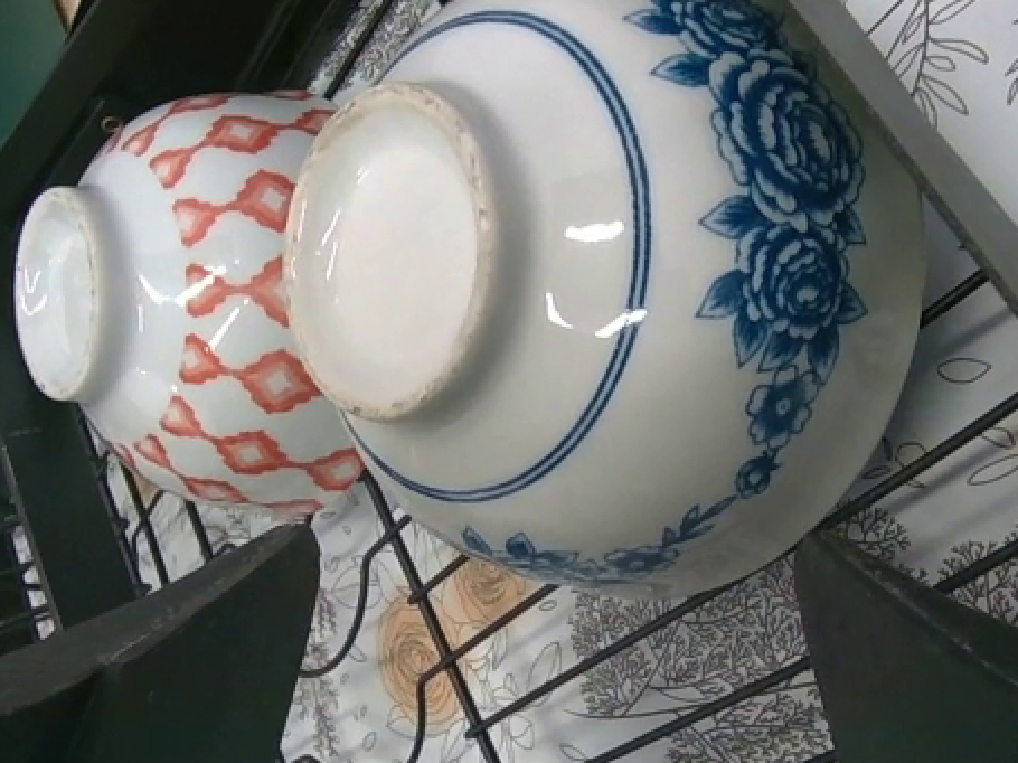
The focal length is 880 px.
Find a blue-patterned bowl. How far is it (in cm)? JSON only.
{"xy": [607, 256], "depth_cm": 11.1}
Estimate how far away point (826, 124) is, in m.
0.119
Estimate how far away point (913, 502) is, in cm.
16.2
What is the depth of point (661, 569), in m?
0.133
